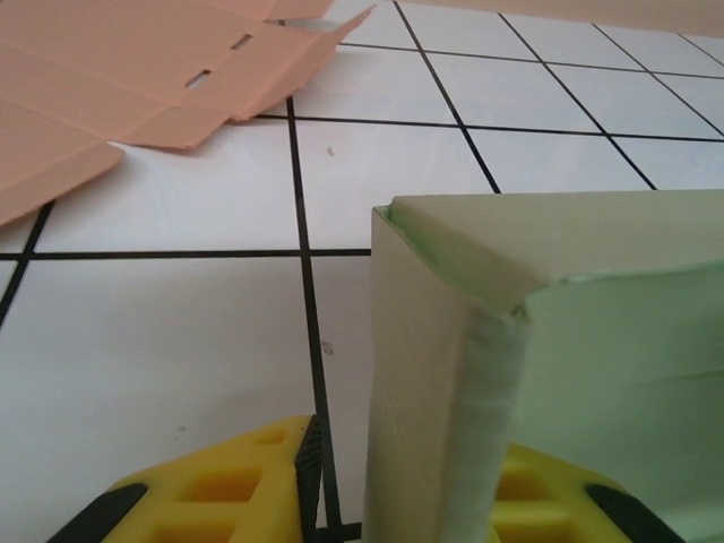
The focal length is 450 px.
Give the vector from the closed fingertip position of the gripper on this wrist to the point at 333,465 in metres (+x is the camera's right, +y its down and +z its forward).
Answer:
(-0.009, 0.021, 0.034)

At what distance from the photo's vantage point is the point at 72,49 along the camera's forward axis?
250mm

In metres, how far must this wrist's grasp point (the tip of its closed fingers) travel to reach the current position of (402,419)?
0.027

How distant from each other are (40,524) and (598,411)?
14.3cm

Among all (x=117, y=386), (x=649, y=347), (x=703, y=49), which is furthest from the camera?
(x=703, y=49)

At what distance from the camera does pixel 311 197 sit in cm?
20.2

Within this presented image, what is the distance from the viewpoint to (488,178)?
9.17 inches

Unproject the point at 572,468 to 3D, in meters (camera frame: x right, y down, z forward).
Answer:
(0.033, 0.030, 0.069)

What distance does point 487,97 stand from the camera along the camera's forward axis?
0.958 feet

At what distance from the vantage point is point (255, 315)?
0.157 metres

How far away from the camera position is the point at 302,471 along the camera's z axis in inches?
3.06

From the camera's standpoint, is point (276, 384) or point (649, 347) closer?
point (649, 347)

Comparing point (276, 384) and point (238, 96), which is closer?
point (276, 384)

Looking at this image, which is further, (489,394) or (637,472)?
(637,472)

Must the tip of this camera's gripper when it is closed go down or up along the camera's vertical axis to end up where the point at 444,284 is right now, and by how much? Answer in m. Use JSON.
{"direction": "up", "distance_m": 0.033}

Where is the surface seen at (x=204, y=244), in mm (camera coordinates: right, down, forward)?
(-61, -11, 174)

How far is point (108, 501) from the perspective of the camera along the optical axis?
6.0 cm

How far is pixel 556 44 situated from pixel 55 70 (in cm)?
36.8

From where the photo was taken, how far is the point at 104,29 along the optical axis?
0.264 metres

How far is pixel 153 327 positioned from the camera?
148mm

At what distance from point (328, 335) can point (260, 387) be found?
29 millimetres

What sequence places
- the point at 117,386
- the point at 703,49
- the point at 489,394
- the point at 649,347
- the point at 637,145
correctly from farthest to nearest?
the point at 703,49 → the point at 637,145 → the point at 117,386 → the point at 649,347 → the point at 489,394

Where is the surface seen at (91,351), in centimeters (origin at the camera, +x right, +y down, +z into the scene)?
(-8.4, 2.4, 13.9)

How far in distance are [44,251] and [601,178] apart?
0.269 metres

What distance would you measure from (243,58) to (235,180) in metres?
0.103

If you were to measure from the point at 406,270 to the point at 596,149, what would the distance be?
255mm

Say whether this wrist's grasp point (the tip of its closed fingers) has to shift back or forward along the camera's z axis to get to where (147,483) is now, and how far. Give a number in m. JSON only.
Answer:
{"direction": "back", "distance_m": 0.029}
